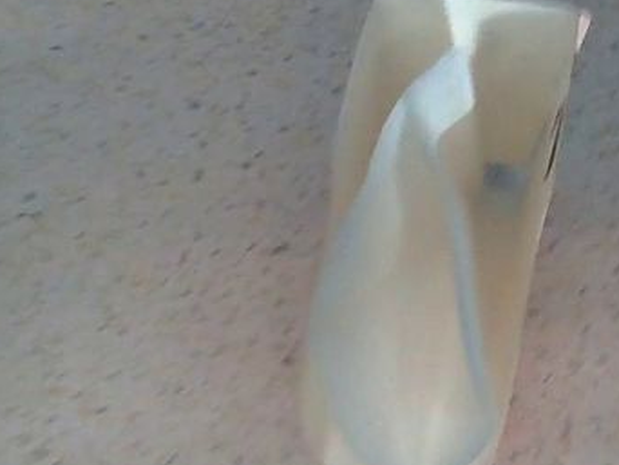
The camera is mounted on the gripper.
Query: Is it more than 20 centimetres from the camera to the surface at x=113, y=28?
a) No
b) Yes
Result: b
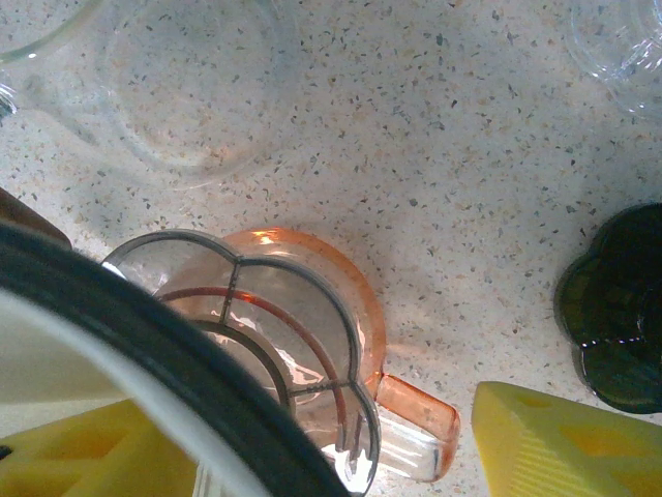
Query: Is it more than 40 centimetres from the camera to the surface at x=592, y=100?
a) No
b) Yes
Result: a
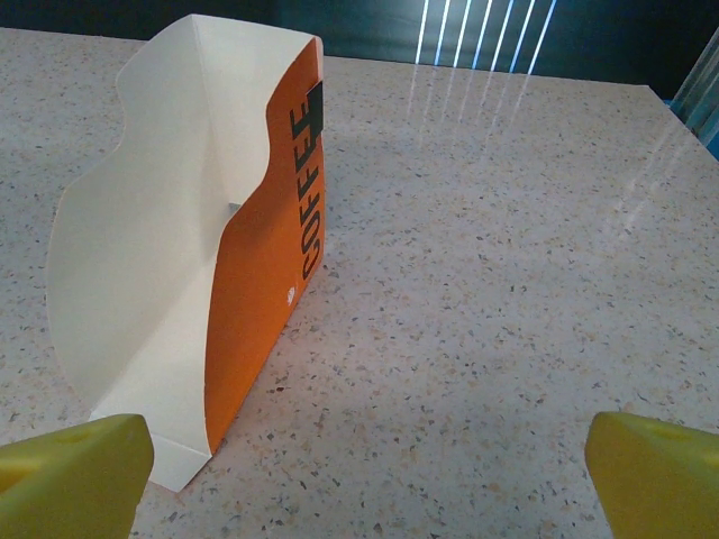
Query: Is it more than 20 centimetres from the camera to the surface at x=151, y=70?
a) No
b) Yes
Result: a
